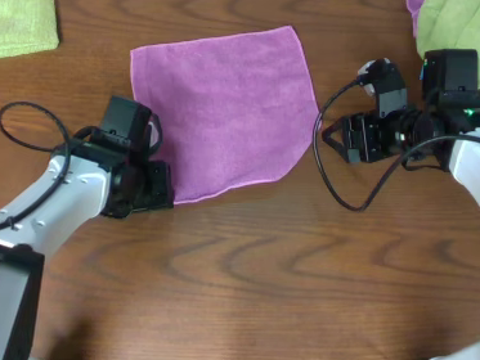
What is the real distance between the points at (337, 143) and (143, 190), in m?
0.279
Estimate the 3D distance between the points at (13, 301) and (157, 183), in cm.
38.5
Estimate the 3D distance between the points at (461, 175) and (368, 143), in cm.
17.6
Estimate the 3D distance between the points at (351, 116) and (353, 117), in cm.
0.3
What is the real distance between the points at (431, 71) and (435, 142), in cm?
11.2
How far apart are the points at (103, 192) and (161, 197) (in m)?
0.193
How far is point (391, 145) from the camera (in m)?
0.762
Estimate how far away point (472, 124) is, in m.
0.607
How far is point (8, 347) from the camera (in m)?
0.442
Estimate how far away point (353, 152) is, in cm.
78.9
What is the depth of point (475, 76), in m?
0.673
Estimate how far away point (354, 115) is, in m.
0.777
